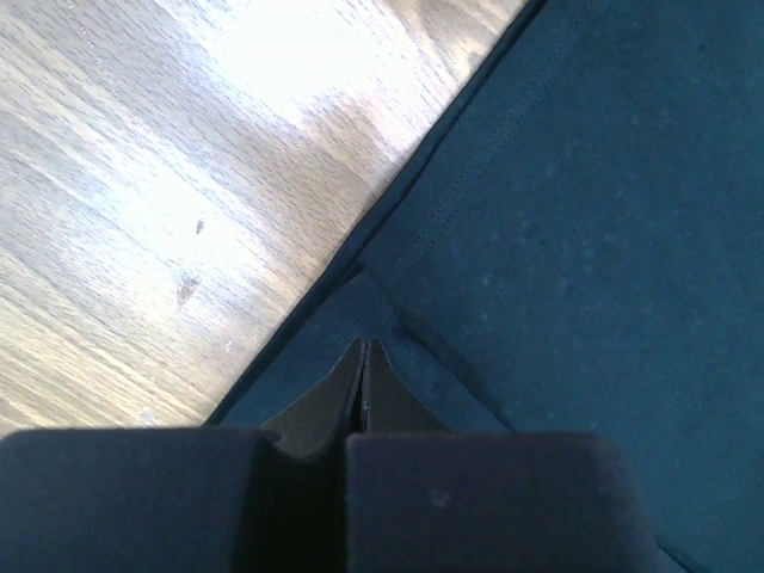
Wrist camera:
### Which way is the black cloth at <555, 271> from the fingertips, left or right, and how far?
right by 0.075 meters

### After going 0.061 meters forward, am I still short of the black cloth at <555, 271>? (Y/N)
N

